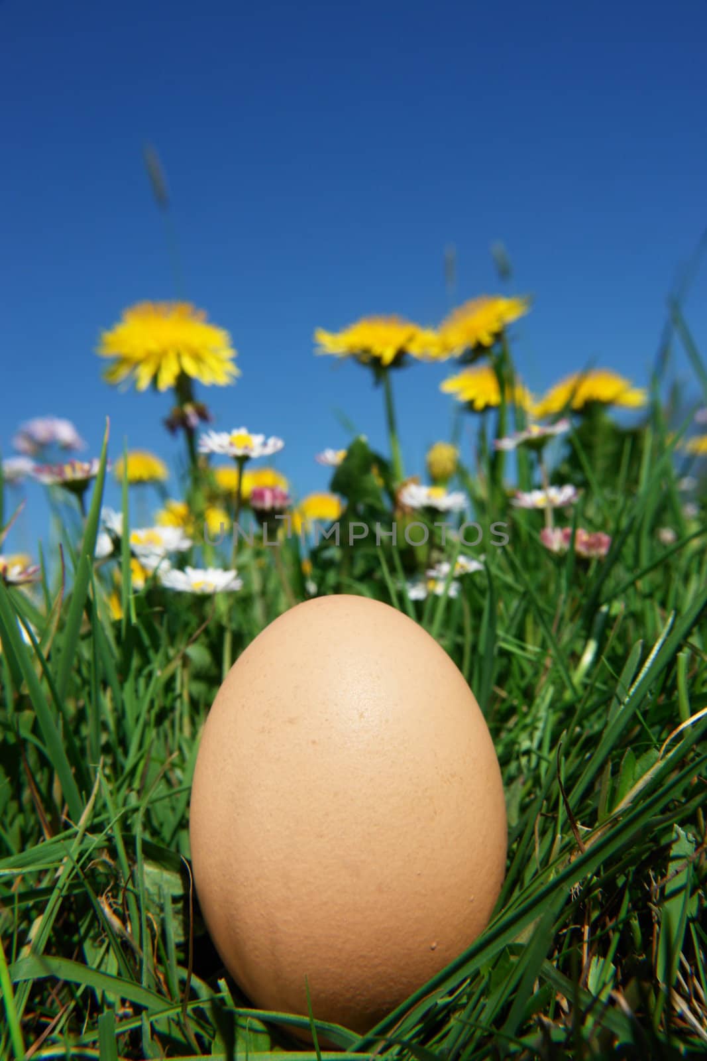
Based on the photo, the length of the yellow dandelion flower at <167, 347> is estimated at 42 millimetres.
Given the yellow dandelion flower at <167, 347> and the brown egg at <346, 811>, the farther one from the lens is the yellow dandelion flower.
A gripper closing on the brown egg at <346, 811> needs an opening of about 43 millimetres.
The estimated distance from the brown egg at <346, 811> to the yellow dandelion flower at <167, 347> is 192 millimetres.
